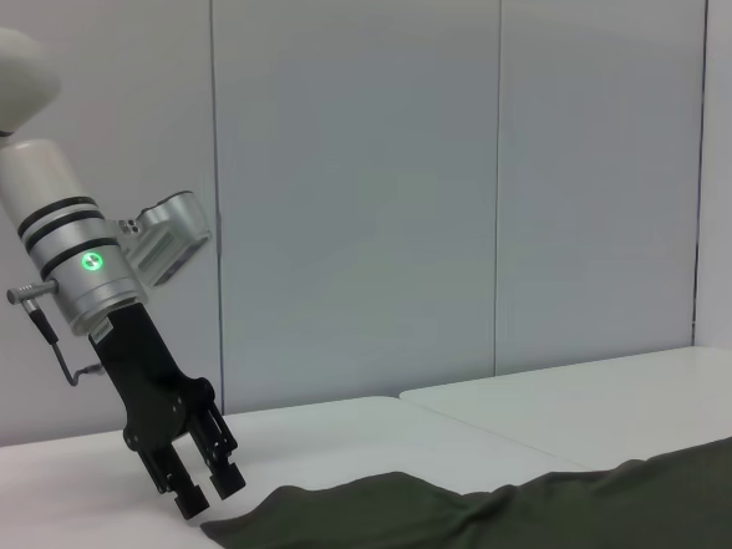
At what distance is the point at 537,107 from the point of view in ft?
3.51

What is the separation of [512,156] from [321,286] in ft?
1.11

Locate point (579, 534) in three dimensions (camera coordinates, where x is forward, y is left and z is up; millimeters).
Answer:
(510, -143, -175)

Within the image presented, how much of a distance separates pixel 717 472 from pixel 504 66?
23.87 inches

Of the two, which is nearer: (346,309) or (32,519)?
(32,519)

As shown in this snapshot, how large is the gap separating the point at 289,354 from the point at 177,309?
0.493 feet

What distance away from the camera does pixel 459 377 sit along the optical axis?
1052 mm

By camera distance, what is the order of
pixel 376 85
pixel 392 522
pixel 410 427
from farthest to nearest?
pixel 376 85 > pixel 410 427 > pixel 392 522

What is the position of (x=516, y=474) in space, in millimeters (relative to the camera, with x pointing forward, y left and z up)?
(656, -130, -174)

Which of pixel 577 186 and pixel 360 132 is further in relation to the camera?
pixel 577 186

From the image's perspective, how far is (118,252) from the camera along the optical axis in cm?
55.9

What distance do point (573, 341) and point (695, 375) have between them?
6.89 inches

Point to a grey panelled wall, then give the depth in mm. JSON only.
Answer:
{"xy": [457, 169], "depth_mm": 1014}

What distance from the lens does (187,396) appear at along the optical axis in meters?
0.54

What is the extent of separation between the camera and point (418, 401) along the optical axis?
92.1 cm

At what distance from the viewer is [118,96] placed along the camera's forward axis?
79.7 cm

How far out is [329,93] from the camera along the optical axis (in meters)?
0.91

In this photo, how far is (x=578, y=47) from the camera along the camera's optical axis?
1.09 meters
